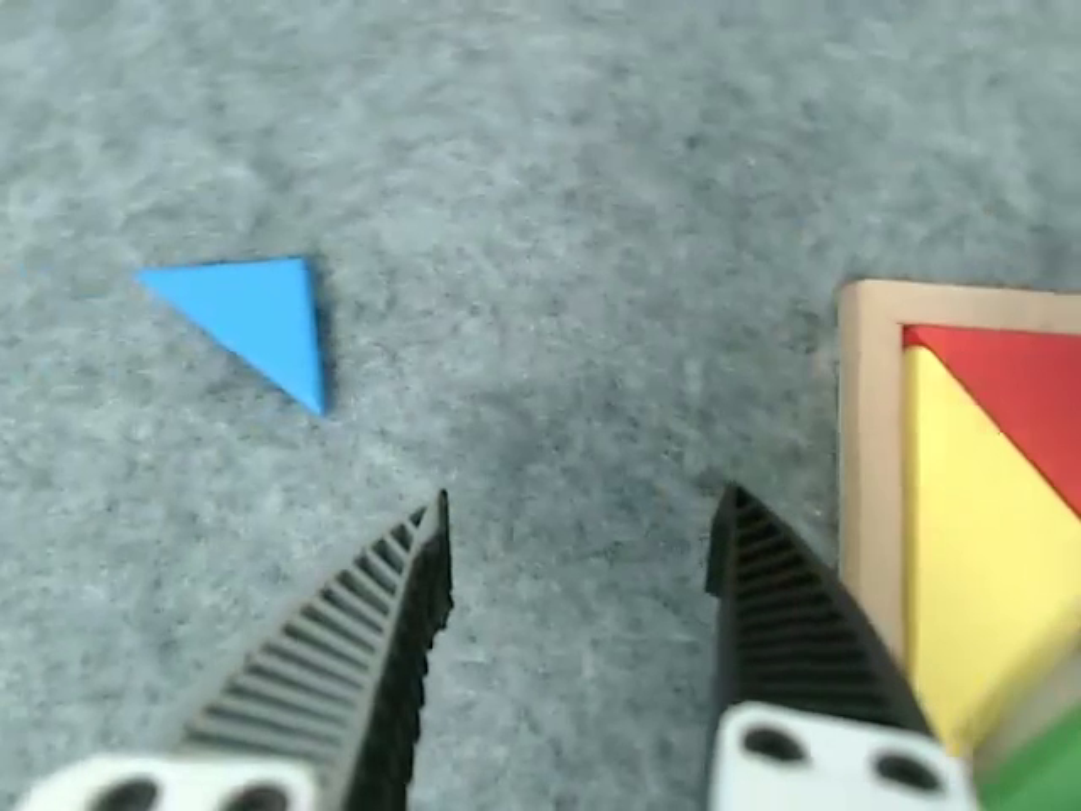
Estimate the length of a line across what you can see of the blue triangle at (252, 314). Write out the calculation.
Actual size ≈ 2.3 cm
Opposite edges: (228, 348), (297, 255)
Apparent size = sqrt((297 - 228)^2 + (348 - 255)^2) = 116 px
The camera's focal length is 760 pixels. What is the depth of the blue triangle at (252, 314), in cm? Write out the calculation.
Depth = focal length * actual size / apparent size = 760 * 2.3 / 116 = 15.1 cm
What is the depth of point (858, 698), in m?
0.082
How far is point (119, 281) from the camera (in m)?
0.159
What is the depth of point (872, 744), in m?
0.074
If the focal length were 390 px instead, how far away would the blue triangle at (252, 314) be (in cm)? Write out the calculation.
Depth = focal length * actual size / apparent size = 390 * 2.3 / 116 = 7.7 cm
